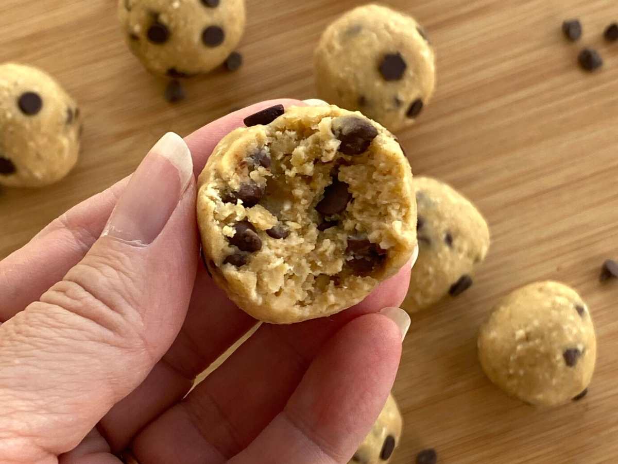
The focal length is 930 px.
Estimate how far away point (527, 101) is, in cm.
25.6
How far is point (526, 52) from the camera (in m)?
0.258
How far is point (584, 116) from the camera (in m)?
0.255
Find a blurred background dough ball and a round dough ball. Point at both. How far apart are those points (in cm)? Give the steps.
Blurred background dough ball: at (376, 65), depth ≈ 23.3 cm
Round dough ball: at (305, 211), depth ≈ 17.3 cm
Offset in the image plane ≈ 4.2 cm
Depth offset = 23.3 - 17.3 = 6.0 cm
Total distance = sqrt(offset in the image plane^2 + depth offset^2) = sqrt(4.2^2 + 6.0^2) = 7.3 cm
